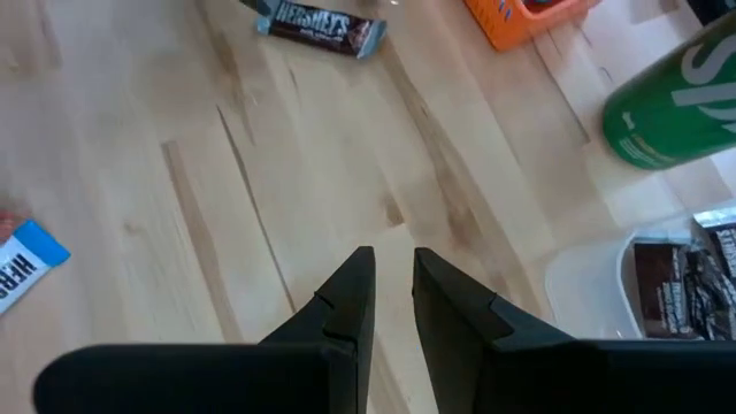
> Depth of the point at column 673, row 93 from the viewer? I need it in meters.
Roughly 0.197 m from the viewpoint.
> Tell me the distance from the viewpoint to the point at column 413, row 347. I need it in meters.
It's roughly 0.230 m from the lens.
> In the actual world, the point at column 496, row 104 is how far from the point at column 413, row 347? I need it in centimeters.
That's roughly 17.4 cm.
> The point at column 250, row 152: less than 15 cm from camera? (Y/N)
N
